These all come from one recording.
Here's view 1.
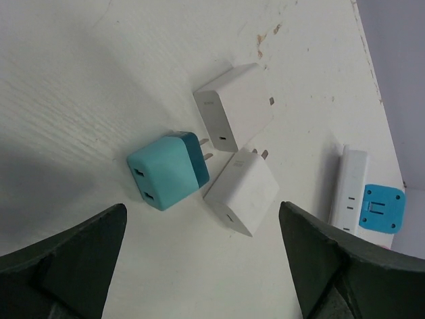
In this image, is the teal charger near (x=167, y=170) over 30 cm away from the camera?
Nope

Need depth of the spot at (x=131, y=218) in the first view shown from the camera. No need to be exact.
That's 18 cm.

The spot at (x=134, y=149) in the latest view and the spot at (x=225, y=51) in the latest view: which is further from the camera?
The spot at (x=225, y=51) in the latest view, by depth.

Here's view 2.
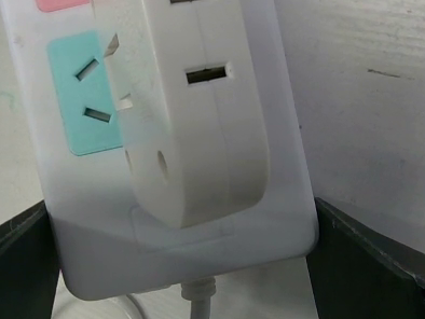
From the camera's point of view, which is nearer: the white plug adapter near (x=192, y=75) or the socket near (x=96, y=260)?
The white plug adapter is nearer the lens.

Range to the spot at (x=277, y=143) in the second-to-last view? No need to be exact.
I'd say 30 cm.

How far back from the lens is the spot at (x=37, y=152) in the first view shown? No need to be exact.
14 cm or so.

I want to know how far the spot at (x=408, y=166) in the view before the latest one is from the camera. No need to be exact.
Estimated at 75 cm.

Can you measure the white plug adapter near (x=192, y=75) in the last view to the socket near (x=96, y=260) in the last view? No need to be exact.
Estimated: 7 cm.

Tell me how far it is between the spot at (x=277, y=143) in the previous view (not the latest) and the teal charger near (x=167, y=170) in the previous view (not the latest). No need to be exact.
Best guess: 17 cm.

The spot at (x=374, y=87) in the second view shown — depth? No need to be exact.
That's 14 cm.

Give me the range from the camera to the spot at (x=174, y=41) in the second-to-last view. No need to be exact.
Close to 19 cm.

